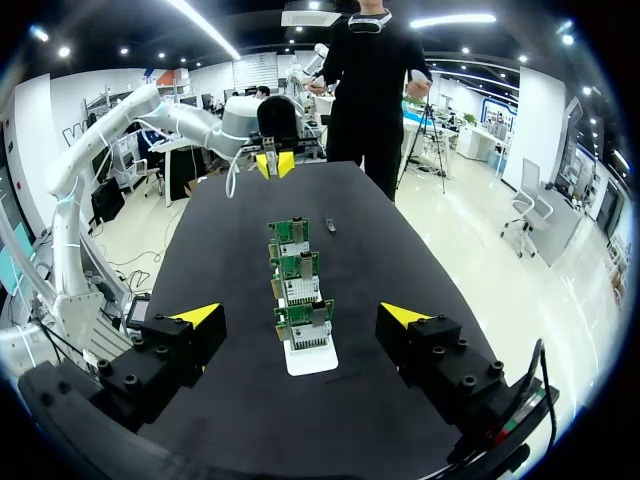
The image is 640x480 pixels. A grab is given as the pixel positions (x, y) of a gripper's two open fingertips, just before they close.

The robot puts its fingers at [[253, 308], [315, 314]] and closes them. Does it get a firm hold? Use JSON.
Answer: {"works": false, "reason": "finger_hits_object"}

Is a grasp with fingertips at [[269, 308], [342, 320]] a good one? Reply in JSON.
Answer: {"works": true}

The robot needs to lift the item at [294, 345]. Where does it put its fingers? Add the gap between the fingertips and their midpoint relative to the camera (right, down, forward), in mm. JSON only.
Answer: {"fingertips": [[271, 322], [338, 311]], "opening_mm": 78, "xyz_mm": [-4, 96, 229]}

